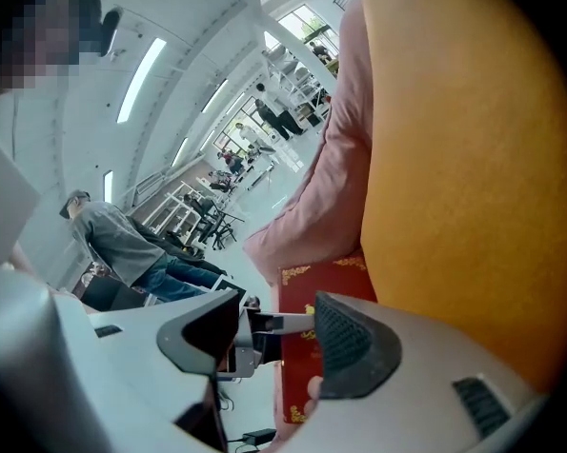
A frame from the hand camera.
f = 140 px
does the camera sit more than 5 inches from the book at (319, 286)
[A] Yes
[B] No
[A]
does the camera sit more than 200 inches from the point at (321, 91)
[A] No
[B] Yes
[A]
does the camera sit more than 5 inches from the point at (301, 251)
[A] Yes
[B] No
[A]
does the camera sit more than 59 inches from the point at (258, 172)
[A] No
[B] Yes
[B]
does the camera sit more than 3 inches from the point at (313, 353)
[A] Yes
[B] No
[A]
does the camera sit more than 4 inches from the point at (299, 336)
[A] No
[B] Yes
[B]
